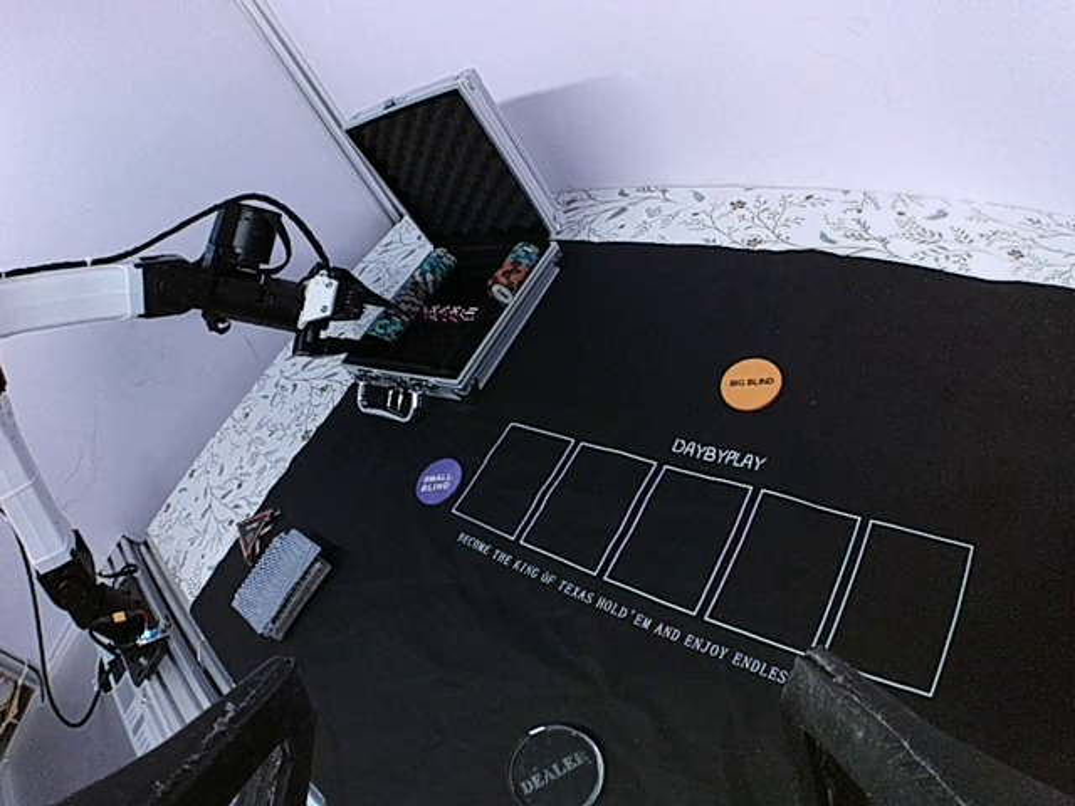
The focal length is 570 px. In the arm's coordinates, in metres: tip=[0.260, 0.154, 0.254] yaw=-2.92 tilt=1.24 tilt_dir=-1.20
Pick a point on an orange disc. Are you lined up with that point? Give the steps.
Orange disc: at (751, 382)
Spot straight below the gripper: (730, 777)
Error right in the picture ~ 0.070 m
Error up in the picture ~ 0.271 m
Picture right, in the arm's axes = (cos(yaw), sin(yaw)) = (cos(-2.92), sin(-2.92)) = (-0.976, -0.220)
Picture up, in the arm's axes = (-sin(yaw), cos(yaw)) = (0.220, -0.976)
Move = error right * picture right + error up * picture up = 0.070 * (-0.976, -0.220) + 0.271 * (0.220, -0.976) = (-0.009, -0.280) m
Goal = tip + move = (0.260, 0.154) + (-0.009, -0.280) = (0.251, -0.126) m
Distance to move = sqrt((-0.009)**2 + (-0.280)**2) = 0.280 m
Lined up (within 0.02 m)? 0.280 >= 0.02, so no
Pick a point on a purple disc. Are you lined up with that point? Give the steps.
Purple disc: at (442, 477)
Spot straight below the gripper: (730, 777)
Error right in the picture ~ -0.201 m
Error up in the picture ~ 0.271 m
Picture right, in the arm's axes = (cos(yaw), sin(yaw)) = (cos(-2.92), sin(-2.92)) = (-0.976, -0.220)
Picture up, in the arm's axes = (-sin(yaw), cos(yaw)) = (0.220, -0.976)
Move = error right * picture right + error up * picture up = -0.201 * (-0.976, -0.220) + 0.271 * (0.220, -0.976) = (0.256, -0.220) m
Goal = tip + move = (0.260, 0.154) + (0.256, -0.220) = (0.516, -0.066) m
Distance to move = sqrt(0.256**2 + (-0.220)**2) = 0.338 m
Lined up (within 0.02 m)? 0.338 >= 0.02, so no
